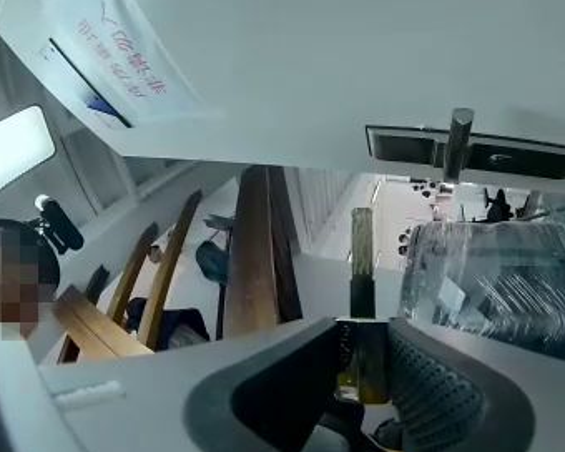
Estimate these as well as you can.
The real-world distance between point [306, 30] and point [354, 140] is approximately 6.8 in.
The real-world distance between point [235, 323] and the lock plate at pixel [474, 152] is approximately 36.0 in.
The depth of point [462, 54] is 6.3 in.
The z-distance from the camera to point [417, 306] is 29.6 in.
